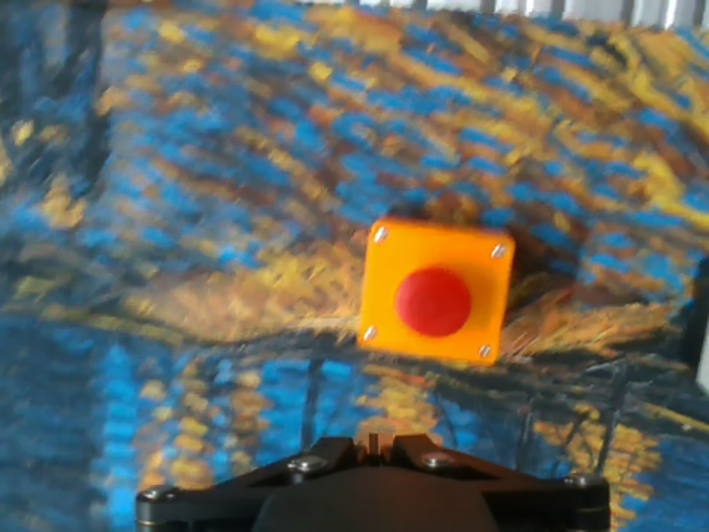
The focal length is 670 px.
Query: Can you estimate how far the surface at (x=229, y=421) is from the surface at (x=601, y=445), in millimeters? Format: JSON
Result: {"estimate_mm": 250}
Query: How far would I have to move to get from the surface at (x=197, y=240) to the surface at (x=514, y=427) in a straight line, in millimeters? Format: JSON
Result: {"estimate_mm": 243}
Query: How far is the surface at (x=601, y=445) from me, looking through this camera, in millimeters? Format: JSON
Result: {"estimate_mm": 428}
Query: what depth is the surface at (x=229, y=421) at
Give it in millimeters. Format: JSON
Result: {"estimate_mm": 470}
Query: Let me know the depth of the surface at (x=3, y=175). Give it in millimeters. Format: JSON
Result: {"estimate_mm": 459}
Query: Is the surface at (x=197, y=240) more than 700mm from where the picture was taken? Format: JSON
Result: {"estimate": false}
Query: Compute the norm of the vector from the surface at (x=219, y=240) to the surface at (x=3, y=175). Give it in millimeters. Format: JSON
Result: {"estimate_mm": 152}
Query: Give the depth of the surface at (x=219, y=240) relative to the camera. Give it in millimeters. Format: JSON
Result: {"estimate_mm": 444}
